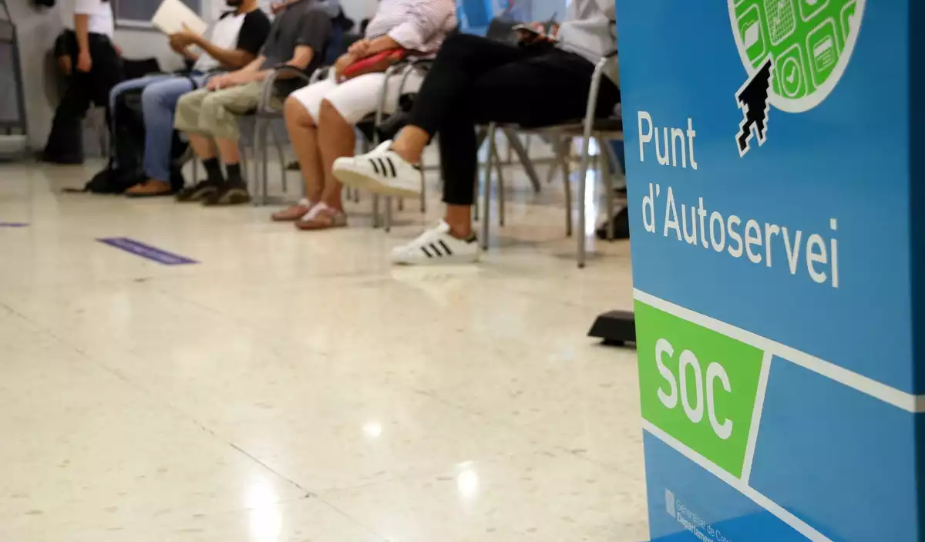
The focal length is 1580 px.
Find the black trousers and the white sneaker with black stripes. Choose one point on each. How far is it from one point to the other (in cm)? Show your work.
Black trousers: at (499, 99), depth ~ 462.7 cm
White sneaker with black stripes: at (380, 173), depth ~ 450.7 cm
Offset in the image plane ~ 40.8 cm
Depth offset = 462.7 - 450.7 = 12.0 cm
Distance = sqrt(offset in the image plane**2 + depth offset**2) = sqrt(40.8**2 + 12.0**2) = 42.5 cm
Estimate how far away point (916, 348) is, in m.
2.326
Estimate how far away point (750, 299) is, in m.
2.494
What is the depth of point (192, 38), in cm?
675.2
